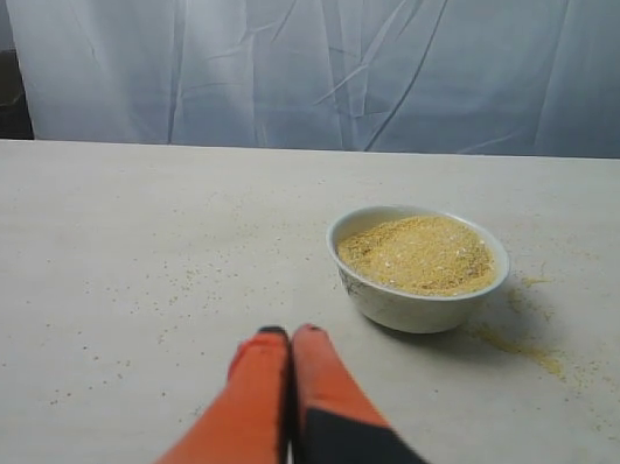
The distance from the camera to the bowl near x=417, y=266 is 0.41 m.
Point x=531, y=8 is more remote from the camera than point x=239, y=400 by 0.64 m.
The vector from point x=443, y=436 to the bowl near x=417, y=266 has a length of 0.12 m.
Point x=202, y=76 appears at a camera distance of 0.77 m.
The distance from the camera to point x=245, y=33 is 0.74 m.
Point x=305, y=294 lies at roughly 0.44 m from the camera.
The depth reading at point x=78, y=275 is 0.45 m.
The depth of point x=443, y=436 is 0.34 m.
